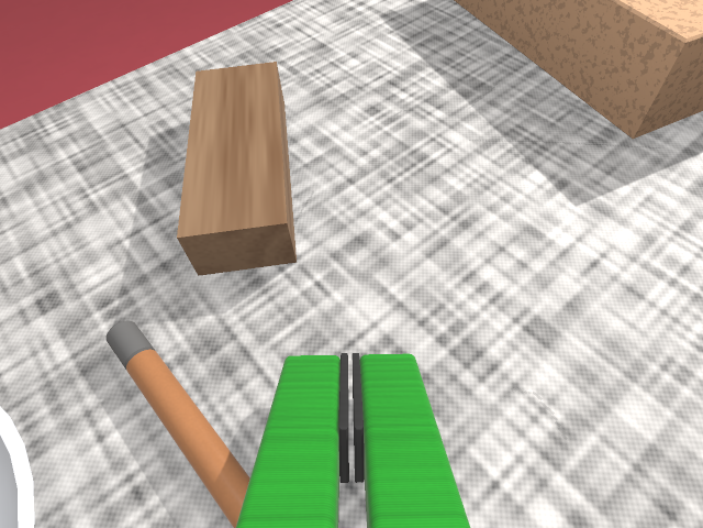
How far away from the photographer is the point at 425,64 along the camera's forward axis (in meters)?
0.206

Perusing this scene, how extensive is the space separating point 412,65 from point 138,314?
0.151m

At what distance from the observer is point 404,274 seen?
141 millimetres

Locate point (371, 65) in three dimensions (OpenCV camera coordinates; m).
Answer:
(0.009, -0.088, 0.207)

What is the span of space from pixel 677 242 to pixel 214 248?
0.139 meters

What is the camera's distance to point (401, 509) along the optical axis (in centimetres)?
6.6

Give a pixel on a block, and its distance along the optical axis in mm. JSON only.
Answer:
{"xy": [237, 173], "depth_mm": 144}

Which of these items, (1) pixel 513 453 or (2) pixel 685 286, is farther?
(2) pixel 685 286

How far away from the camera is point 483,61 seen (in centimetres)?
20.5

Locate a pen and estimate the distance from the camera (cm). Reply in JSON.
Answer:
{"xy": [181, 419], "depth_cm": 11.0}

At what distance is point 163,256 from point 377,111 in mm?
99

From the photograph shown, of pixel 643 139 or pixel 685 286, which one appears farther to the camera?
pixel 643 139

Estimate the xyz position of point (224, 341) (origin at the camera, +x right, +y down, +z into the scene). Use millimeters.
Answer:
(-36, 22, 131)

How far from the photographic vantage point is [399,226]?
153mm

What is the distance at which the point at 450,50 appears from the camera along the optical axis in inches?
8.31

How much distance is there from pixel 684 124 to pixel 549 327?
0.353ft

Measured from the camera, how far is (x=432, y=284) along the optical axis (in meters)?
0.139

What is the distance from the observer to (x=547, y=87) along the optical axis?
19.1cm

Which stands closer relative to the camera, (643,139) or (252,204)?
(252,204)
